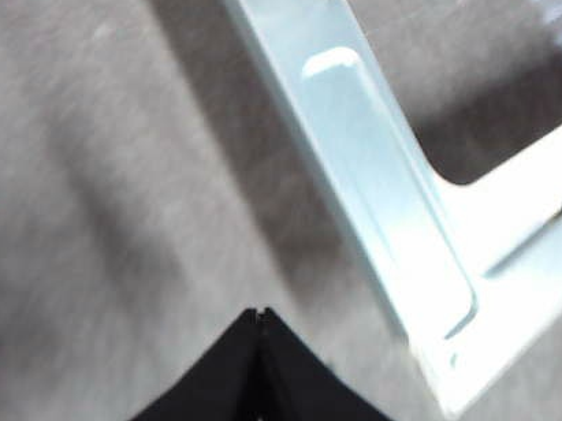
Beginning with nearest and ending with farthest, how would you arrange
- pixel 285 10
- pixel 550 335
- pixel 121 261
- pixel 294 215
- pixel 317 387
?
pixel 317 387
pixel 285 10
pixel 121 261
pixel 294 215
pixel 550 335

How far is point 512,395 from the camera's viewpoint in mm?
224

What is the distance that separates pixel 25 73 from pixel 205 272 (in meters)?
0.072

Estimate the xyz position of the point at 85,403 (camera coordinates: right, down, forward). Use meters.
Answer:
(-0.048, 0.047, 0.152)

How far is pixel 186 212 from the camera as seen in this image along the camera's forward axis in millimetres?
175

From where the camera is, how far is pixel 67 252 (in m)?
0.156

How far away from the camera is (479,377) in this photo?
0.479 feet

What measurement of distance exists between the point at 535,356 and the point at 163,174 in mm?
154

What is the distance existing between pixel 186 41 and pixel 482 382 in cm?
12.4

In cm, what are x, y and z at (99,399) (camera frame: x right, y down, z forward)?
(-4.5, 4.7, 15.3)

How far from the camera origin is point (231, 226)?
182 mm

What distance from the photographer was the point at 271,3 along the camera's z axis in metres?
0.140

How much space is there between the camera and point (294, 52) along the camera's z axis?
5.53 inches

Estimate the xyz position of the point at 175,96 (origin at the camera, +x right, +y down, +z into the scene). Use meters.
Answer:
(-0.031, -0.034, 0.181)

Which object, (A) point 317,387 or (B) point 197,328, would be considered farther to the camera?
(B) point 197,328

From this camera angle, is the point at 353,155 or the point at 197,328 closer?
the point at 353,155

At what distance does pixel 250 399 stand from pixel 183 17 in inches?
4.88

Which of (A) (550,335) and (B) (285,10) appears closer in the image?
(B) (285,10)

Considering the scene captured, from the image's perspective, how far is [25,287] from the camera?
0.491 ft

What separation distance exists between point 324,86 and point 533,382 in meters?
0.150

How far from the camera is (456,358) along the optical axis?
144 millimetres

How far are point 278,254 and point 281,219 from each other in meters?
0.011

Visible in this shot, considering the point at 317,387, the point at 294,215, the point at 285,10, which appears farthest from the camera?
the point at 294,215
